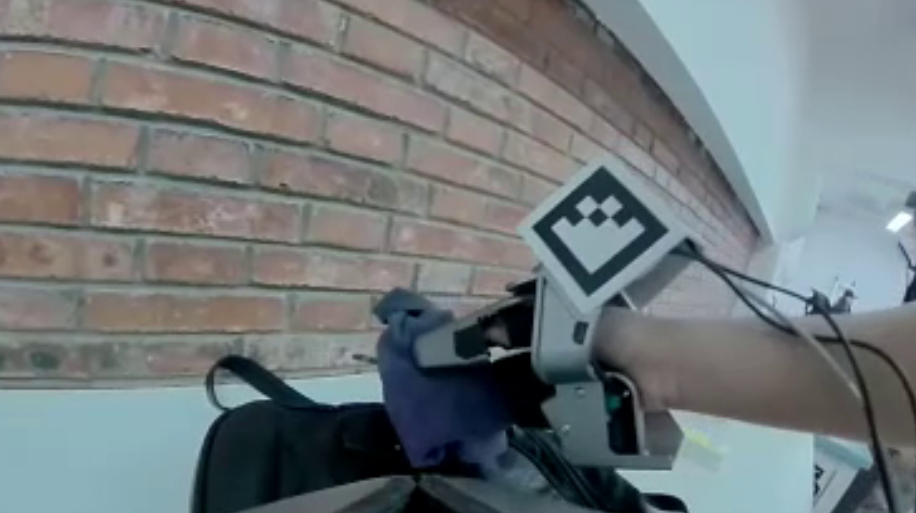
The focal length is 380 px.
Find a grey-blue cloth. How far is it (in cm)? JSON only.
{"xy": [446, 416], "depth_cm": 25.3}
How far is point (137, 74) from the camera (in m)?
0.295
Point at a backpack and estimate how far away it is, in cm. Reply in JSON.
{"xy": [278, 448], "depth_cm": 22.6}
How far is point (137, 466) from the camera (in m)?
0.293
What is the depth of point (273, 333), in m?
0.473
